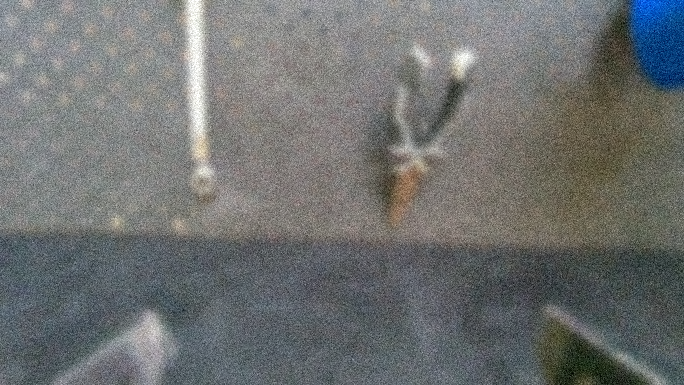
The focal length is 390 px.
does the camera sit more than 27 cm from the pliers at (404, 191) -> Yes.
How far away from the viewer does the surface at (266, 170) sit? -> 34.4 cm.
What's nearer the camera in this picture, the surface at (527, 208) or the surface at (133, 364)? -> The surface at (133, 364).
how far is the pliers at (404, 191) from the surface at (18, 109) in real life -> 32.3 cm.
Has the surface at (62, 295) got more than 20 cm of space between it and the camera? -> Yes.
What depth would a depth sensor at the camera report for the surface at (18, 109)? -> 30.6 cm.
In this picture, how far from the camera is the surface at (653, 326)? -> 32.5 cm.
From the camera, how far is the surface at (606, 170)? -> 37.4 cm.
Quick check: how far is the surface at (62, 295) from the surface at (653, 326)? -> 47.3 cm.
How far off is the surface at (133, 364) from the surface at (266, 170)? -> 26.8 cm.
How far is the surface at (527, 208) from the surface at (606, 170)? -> 8.2 cm.
